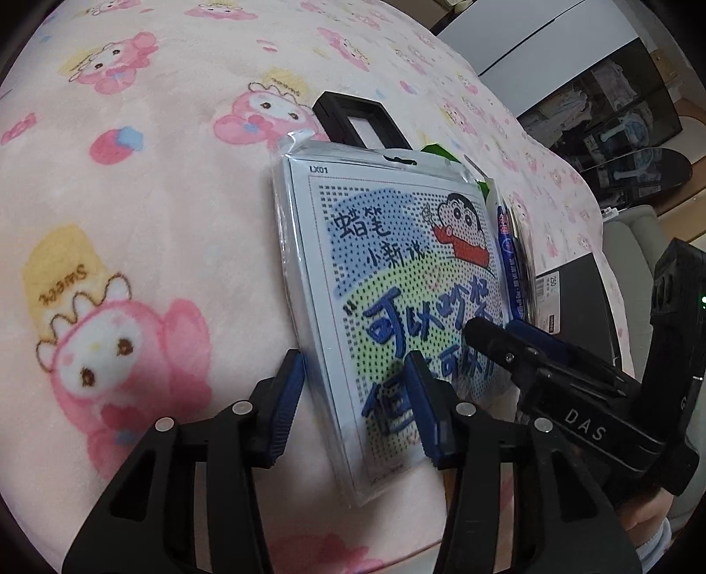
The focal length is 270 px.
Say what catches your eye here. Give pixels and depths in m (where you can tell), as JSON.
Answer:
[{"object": "blue-labelled packet", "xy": [510, 260], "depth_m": 0.196}, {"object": "small black frame-like box", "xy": [358, 119]}, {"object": "pink cartoon blanket", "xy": [133, 198], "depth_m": 0.089}, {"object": "flat cartoon bead-art pack", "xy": [397, 282], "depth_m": 0.133}]

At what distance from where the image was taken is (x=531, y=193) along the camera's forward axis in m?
0.506

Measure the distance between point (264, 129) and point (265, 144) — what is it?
0.014 meters

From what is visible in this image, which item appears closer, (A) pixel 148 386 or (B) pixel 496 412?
(A) pixel 148 386

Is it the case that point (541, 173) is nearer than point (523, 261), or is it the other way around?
point (523, 261)

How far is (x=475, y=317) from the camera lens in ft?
0.498

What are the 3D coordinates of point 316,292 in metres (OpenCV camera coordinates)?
(-0.014, 0.002, 0.111)

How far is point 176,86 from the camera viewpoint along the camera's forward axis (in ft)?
0.363

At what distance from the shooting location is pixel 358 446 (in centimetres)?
10.7

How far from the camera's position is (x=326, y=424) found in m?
0.108

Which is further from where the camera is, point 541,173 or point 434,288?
point 541,173

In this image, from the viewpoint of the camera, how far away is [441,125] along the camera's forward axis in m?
0.323

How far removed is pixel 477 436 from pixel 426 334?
7.7 cm

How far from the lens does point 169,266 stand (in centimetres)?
9.5

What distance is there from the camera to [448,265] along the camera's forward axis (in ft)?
0.512

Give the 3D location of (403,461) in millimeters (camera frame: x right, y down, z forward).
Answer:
(27, 90, 118)
